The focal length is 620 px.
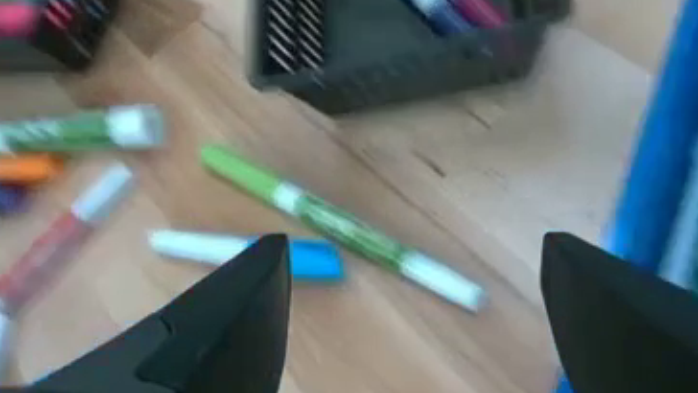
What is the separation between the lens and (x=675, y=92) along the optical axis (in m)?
0.17

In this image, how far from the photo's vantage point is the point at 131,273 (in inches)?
10.65

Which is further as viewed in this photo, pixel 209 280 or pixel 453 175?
pixel 453 175

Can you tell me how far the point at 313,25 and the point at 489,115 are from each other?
88 millimetres

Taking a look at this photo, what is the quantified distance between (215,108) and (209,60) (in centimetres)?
2.9

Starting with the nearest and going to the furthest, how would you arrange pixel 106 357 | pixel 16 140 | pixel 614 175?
pixel 106 357, pixel 614 175, pixel 16 140

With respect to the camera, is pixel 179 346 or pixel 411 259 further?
pixel 411 259

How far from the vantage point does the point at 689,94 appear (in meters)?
0.18

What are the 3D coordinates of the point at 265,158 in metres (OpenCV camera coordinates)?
(-0.036, -0.017, 0.272)

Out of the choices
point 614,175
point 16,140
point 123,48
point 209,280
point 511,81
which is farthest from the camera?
point 123,48

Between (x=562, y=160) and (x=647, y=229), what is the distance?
6.3 cm

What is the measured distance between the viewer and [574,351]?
94 mm

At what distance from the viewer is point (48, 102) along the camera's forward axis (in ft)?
1.07

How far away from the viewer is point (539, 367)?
20.7 centimetres

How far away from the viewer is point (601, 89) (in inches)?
9.24

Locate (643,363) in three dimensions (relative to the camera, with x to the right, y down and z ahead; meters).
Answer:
(0.036, 0.020, 0.076)

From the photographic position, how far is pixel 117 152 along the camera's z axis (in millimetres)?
299

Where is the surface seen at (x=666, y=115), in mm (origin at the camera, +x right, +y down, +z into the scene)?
(87, -22, 167)

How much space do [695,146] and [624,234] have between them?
61 millimetres

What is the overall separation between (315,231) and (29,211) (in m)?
0.15

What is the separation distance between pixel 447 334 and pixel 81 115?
0.645 feet

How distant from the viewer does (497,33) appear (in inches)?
7.76

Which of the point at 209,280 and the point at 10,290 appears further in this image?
the point at 10,290
